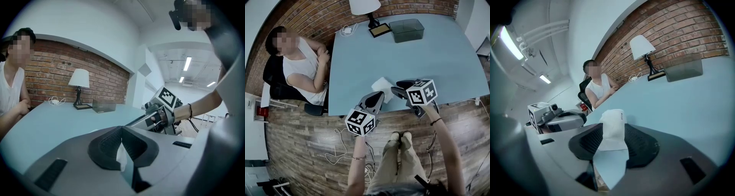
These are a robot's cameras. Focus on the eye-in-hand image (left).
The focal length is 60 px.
Estimate the camera's range to the lamp at pixel [79, 79]. Use a full sentence.
Answer:
The lamp at pixel [79, 79] lies at roughly 44.0 cm from the camera.
How much further from the camera does the spot at [103, 84] appear to be than the spot at [84, 104]? Use a full sentence.
Answer:
The spot at [103, 84] is more remote from the camera than the spot at [84, 104] by 28.2 cm.
Along the viewing direction, how far away is the container at pixel [104, 106]? Use a full sentence.
Answer:
From where the picture was taken, the container at pixel [104, 106] is about 48.2 cm away.
How much more remote from the camera is the spot at [170, 67] than the spot at [103, 73]? Use a full sentence.
Answer:
Compared with the spot at [103, 73], the spot at [170, 67] is farther from the lens by 192.8 cm.
Say which is more distant from the camera: the spot at [170, 108] or the spot at [134, 118]. Use a full sentence.
Answer:
Ranking the spot at [170, 108] and the spot at [134, 118] by depth, the farther comes out as the spot at [134, 118].
Checking: how far is the spot at [159, 102] from my camera right now? Use a full sentence.
Answer:
The spot at [159, 102] is at a depth of 14.3 cm.
